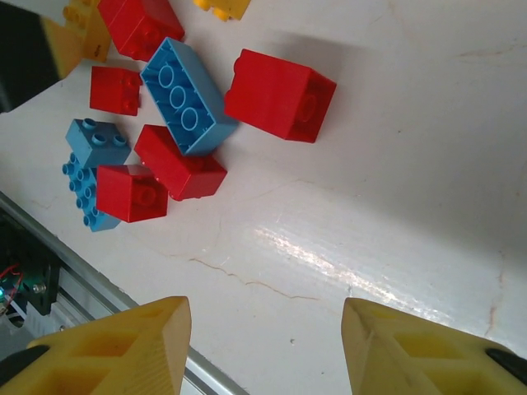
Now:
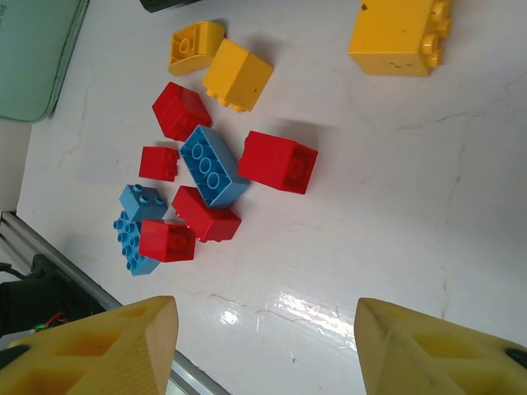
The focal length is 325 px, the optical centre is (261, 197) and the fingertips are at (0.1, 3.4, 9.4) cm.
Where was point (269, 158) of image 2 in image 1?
[270, 92]
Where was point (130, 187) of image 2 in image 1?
[78, 122]
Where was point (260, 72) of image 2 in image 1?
out of view
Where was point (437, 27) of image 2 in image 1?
out of view
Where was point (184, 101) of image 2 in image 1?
[143, 0]
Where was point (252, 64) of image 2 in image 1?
out of view
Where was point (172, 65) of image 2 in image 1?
out of view
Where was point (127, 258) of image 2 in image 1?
[83, 212]
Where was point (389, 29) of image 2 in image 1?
out of view
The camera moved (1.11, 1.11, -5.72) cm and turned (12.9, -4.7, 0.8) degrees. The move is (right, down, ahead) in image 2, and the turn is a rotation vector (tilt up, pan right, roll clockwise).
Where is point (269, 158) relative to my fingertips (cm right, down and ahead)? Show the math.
Match in image 1: (270, 92)
Lens distortion: small
With the camera's turn undone = (270, 92) rotated by (-12.9, 4.7, -0.8) degrees = (295, 168)
Parallax in x = 295 - 269 = 26 px
Pixels from centre = 295 - 261 = 34 px
Depth = (focal length * move right - pixels from centre * move ahead) / parallax = (325 * 1.11 - 34 * (-5.72)) / 26 = (360.75 - (-194.48)) / 26 = 555.23 / 26 = 21.4 cm
Right of the camera = (x - centre x) * depth / focal length = (269 - 261) * 21.4 / 325 = 0.5 cm
Down from the camera = (y - centre y) * depth / focal length = (158 - 197) * 21.4 / 325 = -2.6 cm
From the fingertips = (right, down, depth) - fingertips = (0.5, -2.6, 21.4) - (0.1, 3.4, 9.4) = (0.4, -6.0, 12.0) cm
Between the fingers? no
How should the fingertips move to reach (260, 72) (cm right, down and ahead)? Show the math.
Match in image 1: out of view, so can't triangulate
Depth ≈ 24.4 cm
Right of the camera = (x - centre x) * depth / focal length = (260 - 261) * 24.4 / 325 = -0.1 cm
Down from the camera = (y - centre y) * depth / focal length = (72 - 197) * 24.4 / 325 = -9.4 cm
From the fingertips = (right, down, depth) - fingertips = (-0.1, -9.4, 24.4) - (0.1, 3.4, 9.4) = (-0.2, -12.8, 15.0) cm
Between the fingers? no
